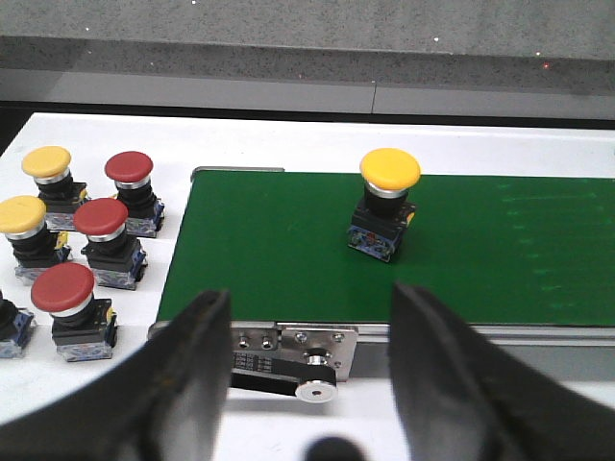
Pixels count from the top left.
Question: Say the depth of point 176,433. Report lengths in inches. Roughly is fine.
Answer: The depth is 3 in.

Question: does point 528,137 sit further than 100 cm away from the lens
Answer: No

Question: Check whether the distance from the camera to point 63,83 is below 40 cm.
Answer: No

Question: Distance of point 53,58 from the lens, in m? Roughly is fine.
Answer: About 0.53 m from the camera.

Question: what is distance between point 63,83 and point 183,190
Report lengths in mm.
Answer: It's about 217 mm.

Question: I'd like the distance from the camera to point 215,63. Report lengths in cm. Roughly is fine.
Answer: It's roughly 53 cm from the lens.

